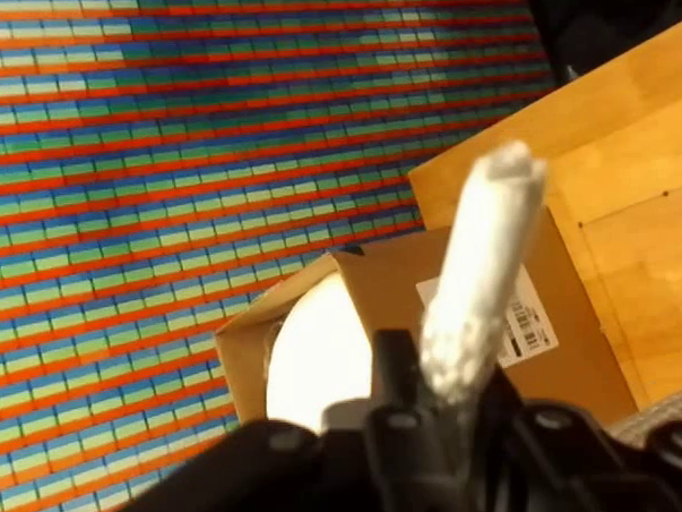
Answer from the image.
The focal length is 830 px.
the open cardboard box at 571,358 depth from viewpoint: 85.5 centimeters
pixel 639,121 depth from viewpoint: 83.9 centimeters
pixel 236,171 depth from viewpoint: 125.4 centimeters
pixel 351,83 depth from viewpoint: 142.1 centimeters
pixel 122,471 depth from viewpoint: 105.5 centimeters
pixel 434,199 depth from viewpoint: 106.8 centimeters
